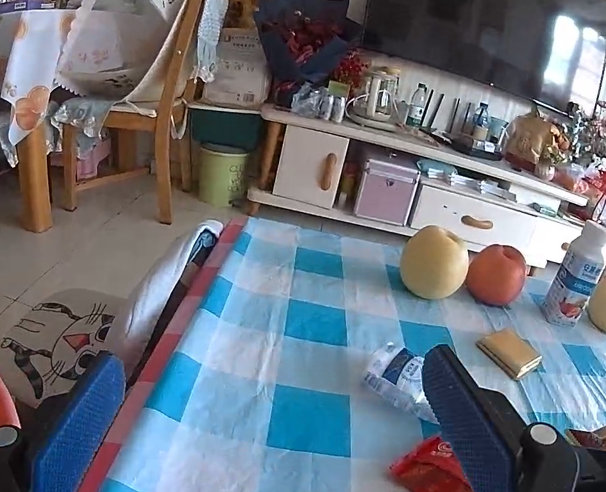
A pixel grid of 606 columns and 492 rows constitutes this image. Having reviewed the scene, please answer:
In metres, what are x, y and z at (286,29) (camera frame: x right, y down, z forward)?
(-0.050, -0.818, 1.329)

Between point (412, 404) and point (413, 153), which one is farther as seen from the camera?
point (413, 153)

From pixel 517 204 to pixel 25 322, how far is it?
1.66 metres

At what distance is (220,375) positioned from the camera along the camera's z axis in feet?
0.88

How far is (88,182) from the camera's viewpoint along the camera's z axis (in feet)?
5.01

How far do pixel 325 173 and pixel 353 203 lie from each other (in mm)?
176

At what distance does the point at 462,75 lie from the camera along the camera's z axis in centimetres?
149.6

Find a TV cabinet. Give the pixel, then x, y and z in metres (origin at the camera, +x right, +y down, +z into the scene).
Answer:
(446, 213), at (0.569, -0.127, 1.482)

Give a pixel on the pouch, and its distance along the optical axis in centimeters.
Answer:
[397,378], 27.2 centimeters

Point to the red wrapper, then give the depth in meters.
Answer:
[439, 487], 0.200 meters

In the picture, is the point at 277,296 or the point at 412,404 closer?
the point at 412,404

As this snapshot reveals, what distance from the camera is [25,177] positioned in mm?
1064

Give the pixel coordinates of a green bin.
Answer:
[224,176]

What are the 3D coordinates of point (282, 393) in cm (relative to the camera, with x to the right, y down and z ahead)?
(-1.3, 10.5, 26.6)

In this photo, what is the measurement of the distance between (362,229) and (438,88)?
2.388 feet

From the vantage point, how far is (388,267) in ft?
1.56

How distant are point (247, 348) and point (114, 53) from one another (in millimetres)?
1277

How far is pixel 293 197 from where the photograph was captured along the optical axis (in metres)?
1.53

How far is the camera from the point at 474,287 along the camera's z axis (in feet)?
1.44

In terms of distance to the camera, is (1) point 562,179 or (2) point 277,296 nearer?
(2) point 277,296

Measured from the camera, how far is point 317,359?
12.02 inches
